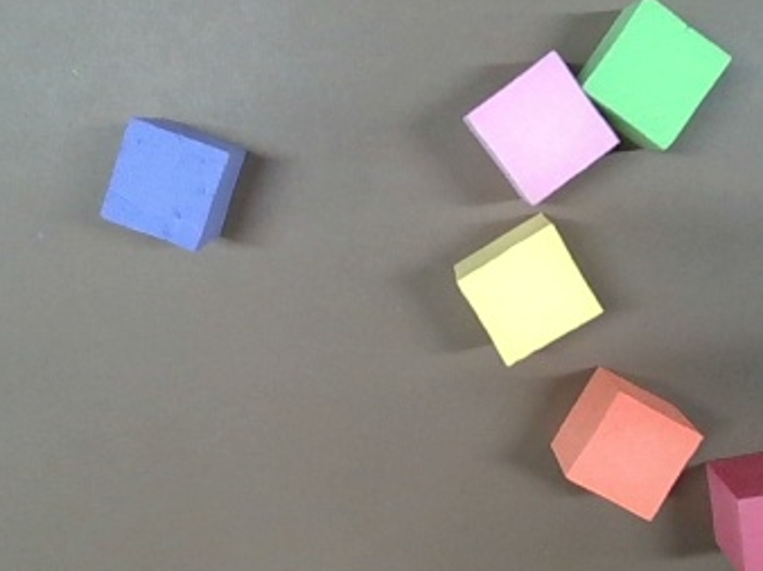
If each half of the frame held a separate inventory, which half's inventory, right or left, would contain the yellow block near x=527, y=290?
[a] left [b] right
[b] right
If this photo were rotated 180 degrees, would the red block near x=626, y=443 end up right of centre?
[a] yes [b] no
[b] no
